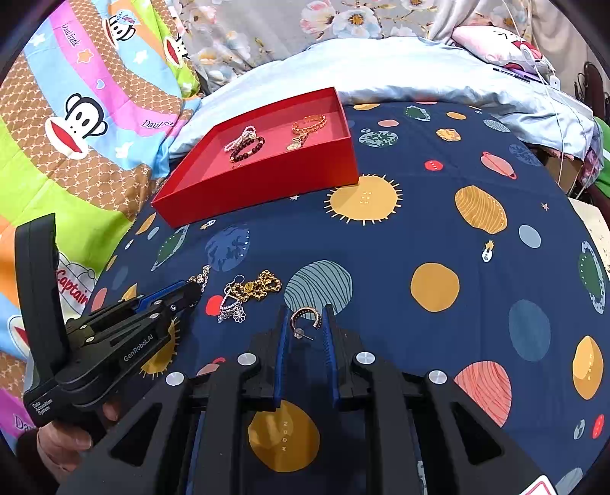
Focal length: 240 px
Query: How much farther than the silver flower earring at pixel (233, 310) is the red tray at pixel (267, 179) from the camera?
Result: 43 mm
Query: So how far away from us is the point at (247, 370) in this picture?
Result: 72 mm
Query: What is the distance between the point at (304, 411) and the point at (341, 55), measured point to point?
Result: 1057 mm
